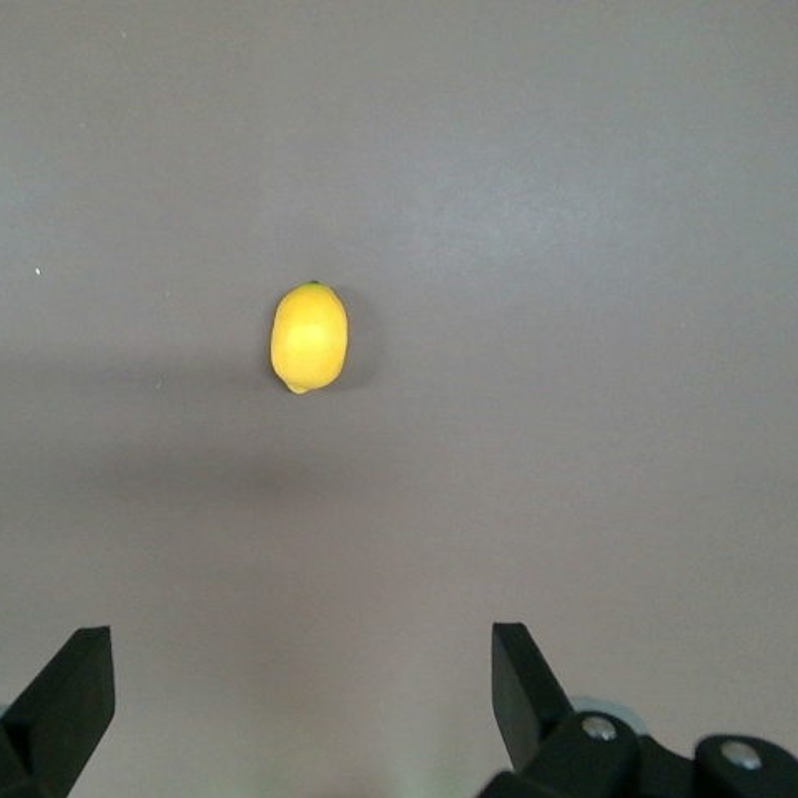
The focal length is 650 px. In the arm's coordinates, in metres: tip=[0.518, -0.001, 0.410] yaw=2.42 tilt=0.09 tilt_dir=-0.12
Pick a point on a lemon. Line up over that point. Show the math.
Lemon: pixel (310, 339)
Going straight down, the gripper lands at: (364, 390)
Gap right in the picture ≈ -0.040 m
Gap up in the picture ≈ 0.050 m
Picture right, in the arm's axes = (cos(yaw), sin(yaw)) = (cos(2.42), sin(2.42)) = (-0.751, 0.661)
Picture up, in the arm's axes = (-sin(yaw), cos(yaw)) = (-0.661, -0.751)
Move = gap right × picture right + gap up × picture up = -0.040 × (-0.751, 0.661) + 0.050 × (-0.661, -0.751) = (-0.003, -0.064) m
Target = tip + move = (0.518, -0.001) + (-0.003, -0.064) = (0.515, -0.065) m
Distance to move = √((-0.003)² + (-0.064)²) = 0.064 m
Lined up to begin with (within 0.02 m)? 0.064 ≥ 0.02, so no
